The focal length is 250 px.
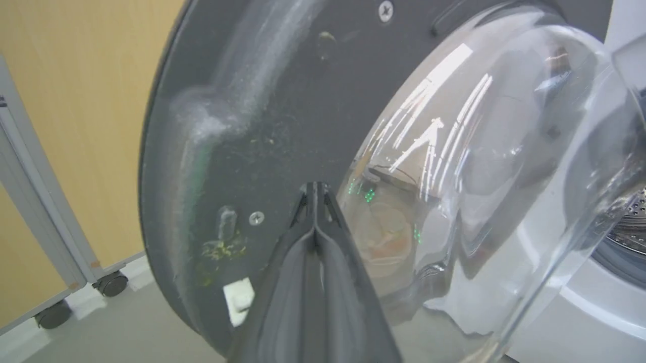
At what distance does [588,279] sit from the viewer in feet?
1.254

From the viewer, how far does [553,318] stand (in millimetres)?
422

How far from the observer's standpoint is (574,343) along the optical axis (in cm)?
41.1
